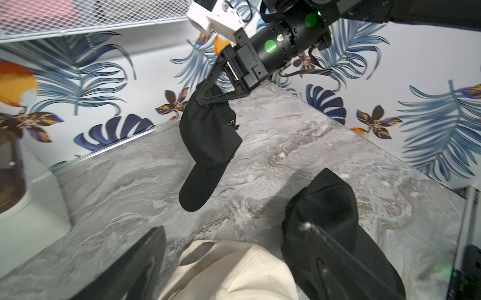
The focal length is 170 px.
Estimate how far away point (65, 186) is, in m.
0.405
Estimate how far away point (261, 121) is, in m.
0.617
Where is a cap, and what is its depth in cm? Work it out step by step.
Position in the image: (208, 126)
Endpoints: (210, 104), (210, 196)
Apparent span = 196 − 104 = 92 px
Actual span ≈ 13.9 cm
Distance from the camera = focal length × actual span / apparent span = 170 × 13.9 / 92 = 25.7 cm
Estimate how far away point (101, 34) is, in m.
0.360
